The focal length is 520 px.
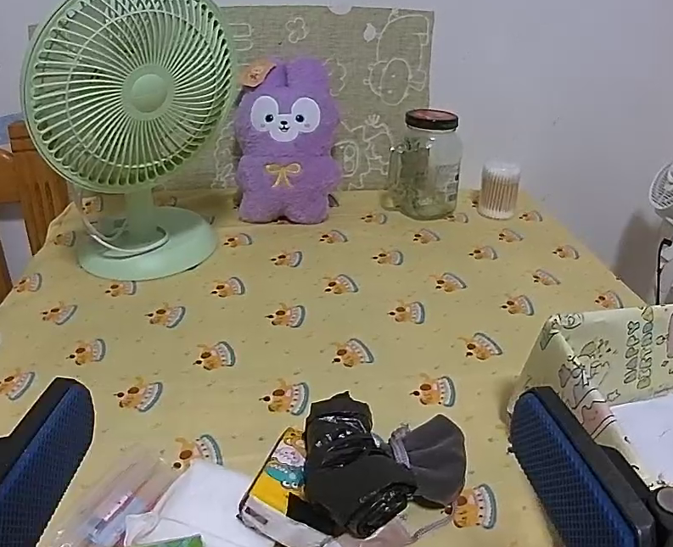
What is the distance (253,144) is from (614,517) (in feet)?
2.107

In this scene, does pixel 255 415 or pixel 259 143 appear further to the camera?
pixel 259 143

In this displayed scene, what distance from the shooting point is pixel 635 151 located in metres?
0.841

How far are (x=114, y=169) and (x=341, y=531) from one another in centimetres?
37.2

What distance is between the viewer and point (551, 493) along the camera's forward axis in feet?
0.299

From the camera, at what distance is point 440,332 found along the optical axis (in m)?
0.482

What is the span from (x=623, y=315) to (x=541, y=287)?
22.7cm

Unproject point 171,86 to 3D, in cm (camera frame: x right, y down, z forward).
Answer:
(-14.9, -16.9, 43.7)

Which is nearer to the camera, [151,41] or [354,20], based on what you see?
[151,41]

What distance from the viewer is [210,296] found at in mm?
524

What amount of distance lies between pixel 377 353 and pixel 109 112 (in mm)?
316

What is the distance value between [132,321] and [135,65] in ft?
0.789

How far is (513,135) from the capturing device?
794mm

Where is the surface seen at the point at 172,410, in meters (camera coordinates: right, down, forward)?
(-0.123, 0.107, 0.377)

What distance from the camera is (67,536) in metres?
0.263

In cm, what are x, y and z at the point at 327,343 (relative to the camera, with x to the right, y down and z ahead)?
(-0.8, 6.2, 46.4)

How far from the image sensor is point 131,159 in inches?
17.71

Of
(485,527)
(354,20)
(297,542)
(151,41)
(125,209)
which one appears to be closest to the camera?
(297,542)

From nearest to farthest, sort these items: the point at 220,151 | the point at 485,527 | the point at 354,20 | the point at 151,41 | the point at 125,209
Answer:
the point at 485,527 < the point at 151,41 < the point at 125,209 < the point at 354,20 < the point at 220,151

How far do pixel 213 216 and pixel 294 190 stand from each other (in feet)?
0.409

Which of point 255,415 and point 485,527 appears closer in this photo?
point 485,527

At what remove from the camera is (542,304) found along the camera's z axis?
522mm

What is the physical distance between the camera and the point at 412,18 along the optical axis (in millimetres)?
686
